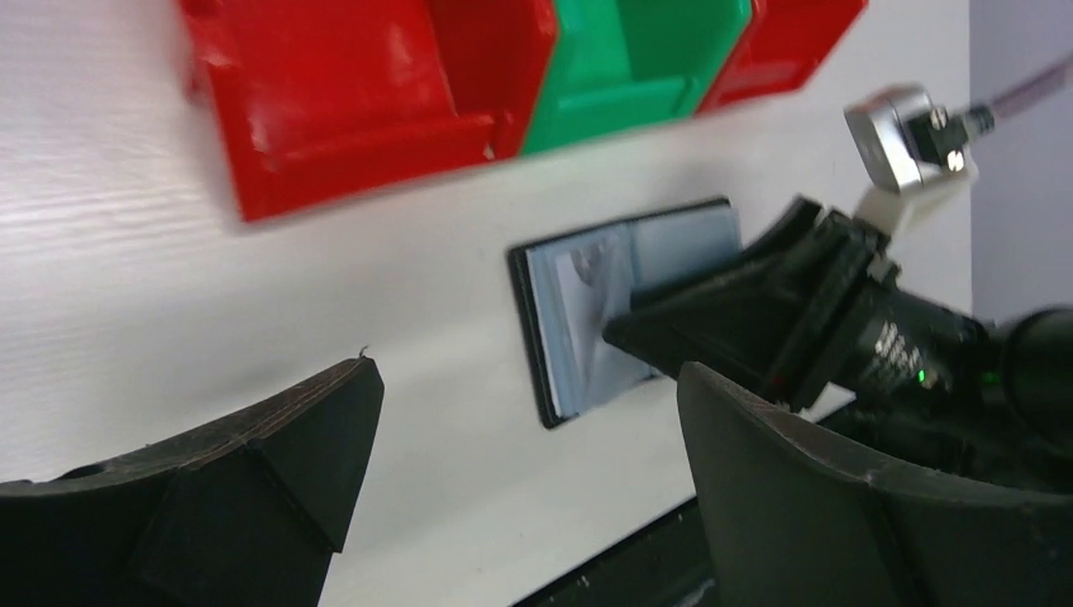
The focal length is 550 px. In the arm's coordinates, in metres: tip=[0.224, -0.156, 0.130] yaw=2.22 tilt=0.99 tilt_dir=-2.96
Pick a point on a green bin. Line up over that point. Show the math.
Green bin: at (642, 49)
Where the gripper would land: (383, 335)
Error right in the image ≈ 0.145 m
Error up in the image ≈ 0.158 m
Image right, in the arm's axes = (cos(yaw), sin(yaw)) = (cos(2.22), sin(2.22)) = (-0.605, 0.797)
Image up, in the arm's axes = (-sin(yaw), cos(yaw)) = (-0.797, -0.605)
Move = error right × image right + error up × image up = 0.145 × (-0.605, 0.797) + 0.158 × (-0.797, -0.605) = (-0.214, 0.020) m
Target = tip + move = (0.224, -0.156) + (-0.214, 0.020) = (0.010, -0.136) m
Length of the move = √((-0.214)² + 0.020²) = 0.215 m
Lined up already (within 0.02 m)? 0.215 ≥ 0.02, so no
